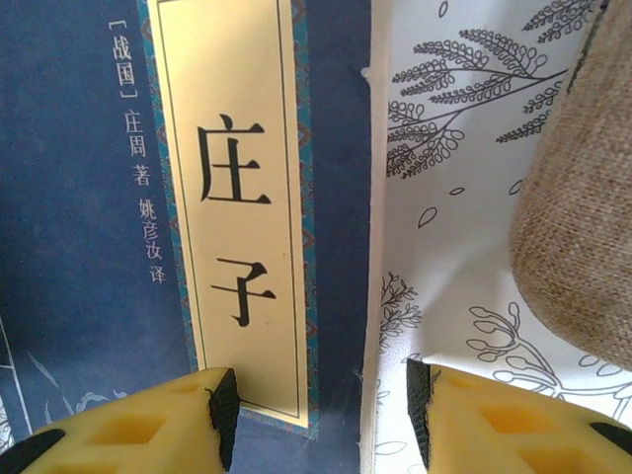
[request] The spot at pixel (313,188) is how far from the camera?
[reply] 7.2 cm.
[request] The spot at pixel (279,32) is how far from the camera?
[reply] 6.5 cm.
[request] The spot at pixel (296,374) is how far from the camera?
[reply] 8.6 cm.
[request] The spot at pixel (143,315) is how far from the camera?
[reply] 9.8 cm.
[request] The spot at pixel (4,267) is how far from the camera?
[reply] 11.4 cm.
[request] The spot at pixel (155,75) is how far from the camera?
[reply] 7.6 cm.
